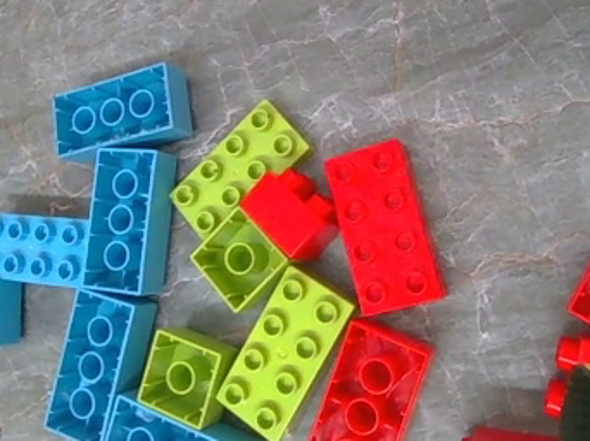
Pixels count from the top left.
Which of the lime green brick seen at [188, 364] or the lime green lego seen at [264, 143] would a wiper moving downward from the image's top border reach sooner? the lime green lego
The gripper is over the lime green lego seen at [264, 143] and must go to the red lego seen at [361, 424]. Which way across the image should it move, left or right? right
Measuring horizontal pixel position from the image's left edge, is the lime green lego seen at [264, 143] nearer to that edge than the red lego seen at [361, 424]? yes
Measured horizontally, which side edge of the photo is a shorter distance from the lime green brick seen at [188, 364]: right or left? left
